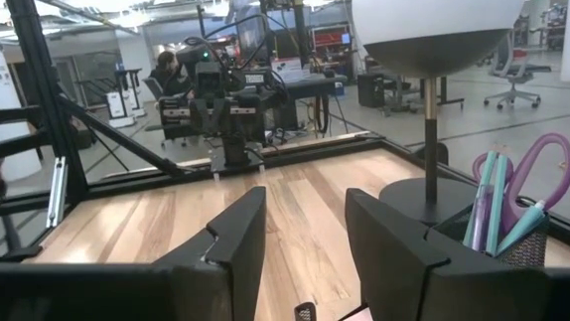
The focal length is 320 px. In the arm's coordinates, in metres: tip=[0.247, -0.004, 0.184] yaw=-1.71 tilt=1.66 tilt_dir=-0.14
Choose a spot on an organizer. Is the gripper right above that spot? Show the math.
Organizer: pixel (523, 255)
Spot straight below the gripper: below the image
Gap right in the image ≈ 0.180 m
Gap up in the image ≈ 0.127 m
Image right, in the arm's axes = (cos(yaw), sin(yaw)) = (cos(-1.71), sin(-1.71)) = (-0.139, -0.990)
Image up, in the arm's axes = (-sin(yaw), cos(yaw)) = (0.990, -0.139)
Move = gap right · image right + gap up · image up = 0.180 · (-0.139, -0.990) + 0.127 · (0.990, -0.139) = (0.101, -0.196) m
New position = tip + move = (0.247, -0.004) + (0.101, -0.196) = (0.348, -0.200) m
Distance to move = √(0.101² + (-0.196)²) = 0.220 m
Lined up (within 0.02 m)? 0.220 ≥ 0.02, so no
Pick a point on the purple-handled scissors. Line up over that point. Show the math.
Purple-handled scissors: pixel (516, 176)
Spot straight below the gripper: below the image
Gap right in the image ≈ 0.199 m
Gap up in the image ≈ 0.170 m
Image right, in the arm's axes = (cos(yaw), sin(yaw)) = (cos(-1.71), sin(-1.71)) = (-0.139, -0.990)
Image up, in the arm's axes = (-sin(yaw), cos(yaw)) = (0.990, -0.139)
Move = gap right · image right + gap up · image up = 0.199 · (-0.139, -0.990) + 0.170 · (0.990, -0.139) = (0.141, -0.221) m
New position = tip + move = (0.247, -0.004) + (0.141, -0.221) = (0.388, -0.225) m
Distance to move = √(0.141² + (-0.221)²) = 0.262 m
Lined up before the move (within 0.02 m)? 0.262 ≥ 0.02, so no
